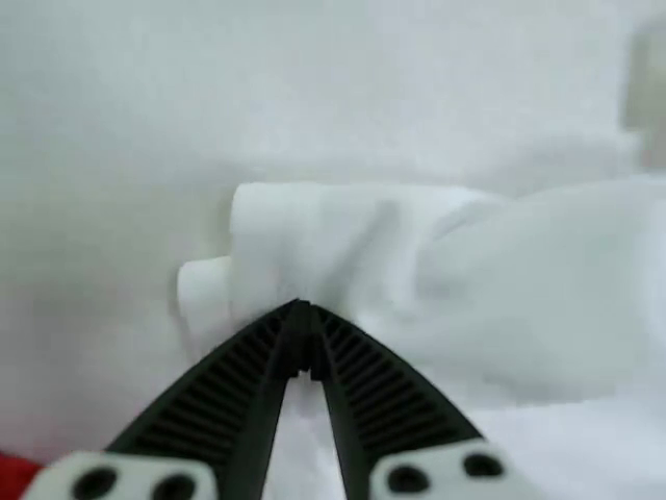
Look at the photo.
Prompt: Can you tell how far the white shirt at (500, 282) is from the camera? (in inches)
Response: Approximately 5.0 inches.

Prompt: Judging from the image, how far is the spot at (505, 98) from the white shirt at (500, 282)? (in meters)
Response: About 0.047 meters, straight-line.

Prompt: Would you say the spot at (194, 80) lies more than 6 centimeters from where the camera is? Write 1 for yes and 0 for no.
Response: 1

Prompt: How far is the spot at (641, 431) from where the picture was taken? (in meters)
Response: The spot at (641, 431) sits about 0.142 meters away.

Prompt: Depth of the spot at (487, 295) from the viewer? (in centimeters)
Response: Maybe 12.7 centimeters.

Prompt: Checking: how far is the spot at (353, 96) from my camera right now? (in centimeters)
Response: It's about 10.9 centimeters away.

